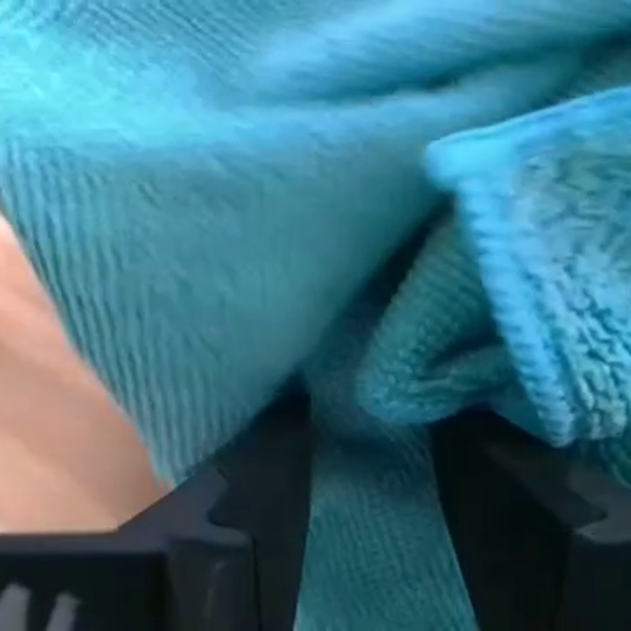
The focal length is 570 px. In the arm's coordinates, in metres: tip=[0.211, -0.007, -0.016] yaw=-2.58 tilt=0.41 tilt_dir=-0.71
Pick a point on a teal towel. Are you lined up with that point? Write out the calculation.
Teal towel: pixel (365, 474)
Going straight down, the gripper lands at: (373, 414)
Error right in the image: about -0.001 m
Error up in the image: about -0.009 m
Image right, in the arm's axes = (cos(yaw), sin(yaw)) = (cos(-2.58), sin(-2.58)) = (-0.846, -0.533)
Image up, in the arm's axes = (-sin(yaw), cos(yaw)) = (0.533, -0.846)
Move = error right * image right + error up * image up = -0.001 * (-0.846, -0.533) + (-0.009) * (0.533, -0.846) = (-0.004, 0.008) m
Goal = tip + move = (0.211, -0.007) + (-0.004, 0.008) = (0.207, 0.001) m
Distance to move = sqrt((-0.004)^2 + 0.008^2) = 0.009 m
Lined up (within 0.02 m)? 0.009 < 0.02, so yes
